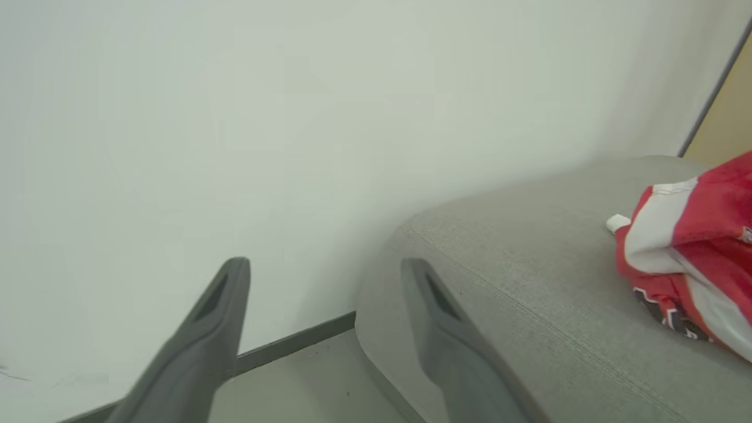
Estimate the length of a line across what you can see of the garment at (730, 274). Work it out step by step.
True span ≈ 16.3 cm
Edge pixels: (708, 170), (748, 360)
Span in the image = √((748 - 708)² + (360 - 170)²) = 194 px
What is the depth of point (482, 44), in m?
0.583
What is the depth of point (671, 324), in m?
0.332
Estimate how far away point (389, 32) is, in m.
0.488
